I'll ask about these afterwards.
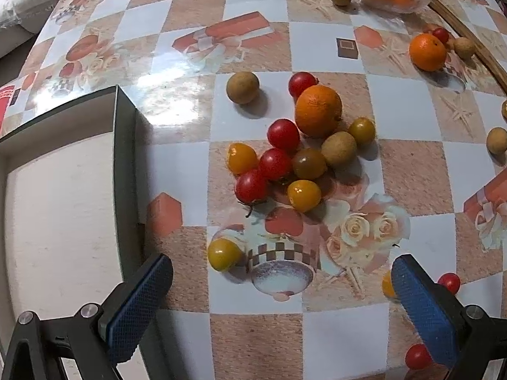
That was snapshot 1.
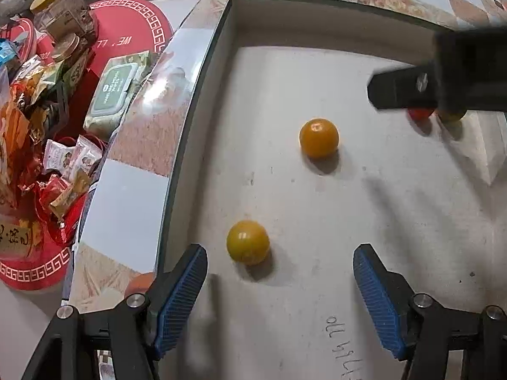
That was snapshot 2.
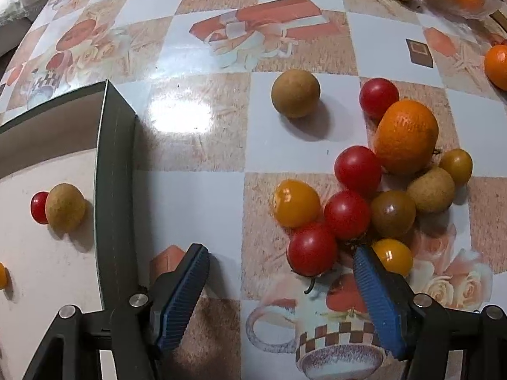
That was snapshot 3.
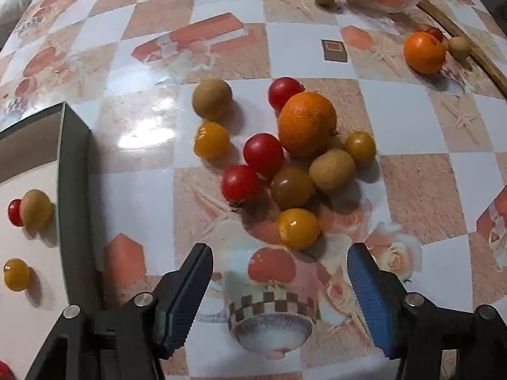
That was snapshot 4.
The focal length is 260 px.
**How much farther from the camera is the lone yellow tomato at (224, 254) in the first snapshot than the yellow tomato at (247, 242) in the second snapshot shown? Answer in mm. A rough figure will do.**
40

